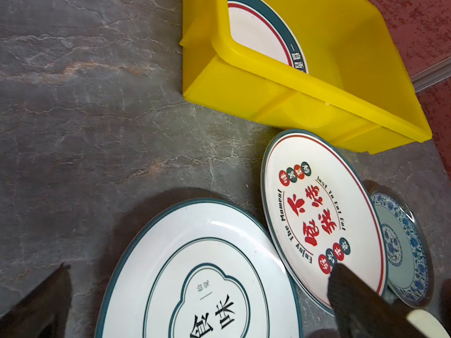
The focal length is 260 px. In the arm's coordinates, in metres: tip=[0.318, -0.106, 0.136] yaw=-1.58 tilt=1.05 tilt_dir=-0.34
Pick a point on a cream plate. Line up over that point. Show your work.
Cream plate: at (199, 302)
Where the gripper would land: (117, 284)
Offset right in the picture ≈ 0.072 m
Offset up in the picture ≈ -0.012 m
Picture right, in the arm's axes = (cos(yaw), sin(yaw)) = (cos(-1.58), sin(-1.58)) = (-0.009, -1.000)
Picture up, in the arm's axes = (-sin(yaw), cos(yaw)) = (1.000, -0.009)
Move = offset right × picture right + offset up × picture up = 0.072 × (-0.009, -1.000) + (-0.012) × (1.000, -0.009) = (-0.013, -0.072) m
Goal = tip + move = (0.318, -0.106) + (-0.013, -0.072) = (0.305, -0.178) m
Distance to move = √((-0.013)² + (-0.072)²) = 0.073 m
Lined up before the move (within 0.02 m)? 0.073 ≥ 0.02, so no
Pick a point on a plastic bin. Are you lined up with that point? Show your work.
Plastic bin: at (354, 100)
Where the gripper would land: (117, 284)
Offset right in the picture ≈ 0.213 m
Offset up in the picture ≈ 0.162 m
Picture right, in the arm's axes = (cos(yaw), sin(yaw)) = (cos(-1.58), sin(-1.58)) = (-0.009, -1.000)
Picture up, in the arm's axes = (-sin(yaw), cos(yaw)) = (1.000, -0.009)
Move = offset right × picture right + offset up × picture up = 0.213 × (-0.009, -1.000) + 0.162 × (1.000, -0.009) = (0.160, -0.214) m
Goal = tip + move = (0.318, -0.106) + (0.160, -0.214) = (0.478, -0.320) m
Distance to move = √(0.160² + (-0.214)²) = 0.267 m
Lined up (within 0.02 m)? 0.267 ≥ 0.02, so no
